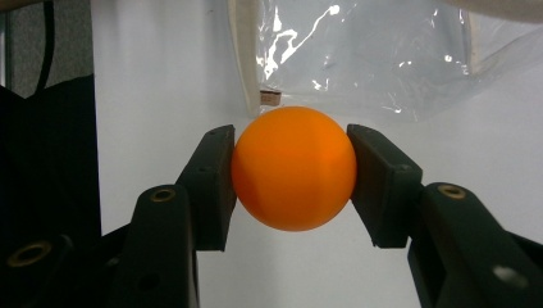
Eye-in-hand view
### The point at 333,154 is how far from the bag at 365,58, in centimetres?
22.5

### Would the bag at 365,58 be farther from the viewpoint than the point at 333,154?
Yes

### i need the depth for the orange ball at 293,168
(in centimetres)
8.9

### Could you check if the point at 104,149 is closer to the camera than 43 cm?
Yes

